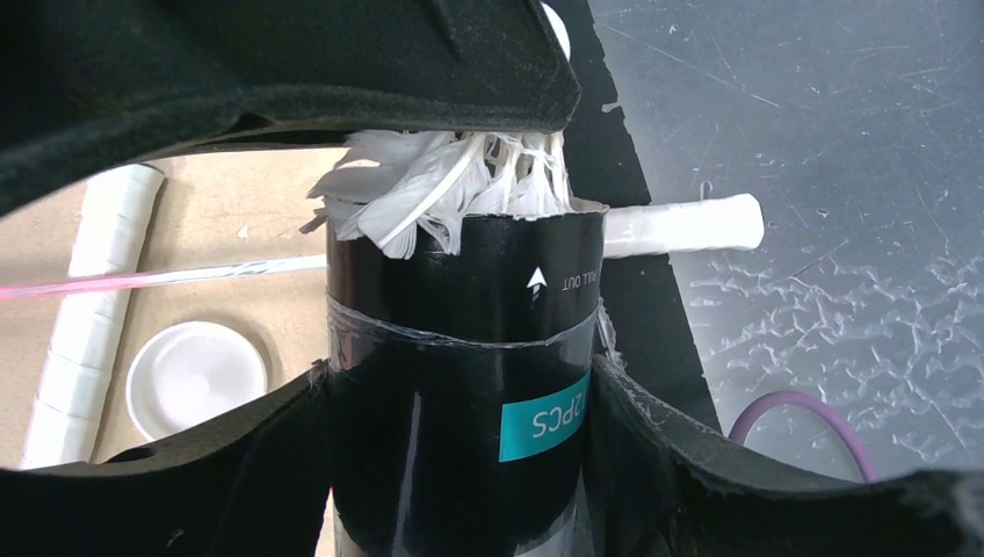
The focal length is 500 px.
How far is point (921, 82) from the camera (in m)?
0.307
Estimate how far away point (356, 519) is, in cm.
11.3
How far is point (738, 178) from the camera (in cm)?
29.0
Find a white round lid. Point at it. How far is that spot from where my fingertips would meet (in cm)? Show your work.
Where the fingertips would meet: at (473, 367), depth ≈ 14.8 cm
White round lid: at (196, 376), depth ≈ 25.4 cm
Forward = object depth - fingertip depth = 25.4 - 14.8 = 10.6 cm
Right of the fingertips ≈ -14.8 cm
Down from the fingertips ≈ 2.3 cm
Straight-line distance = √(forward² + right² + down²) = √(10.6² + (-14.8)² + 2.3²) = 18.3 cm
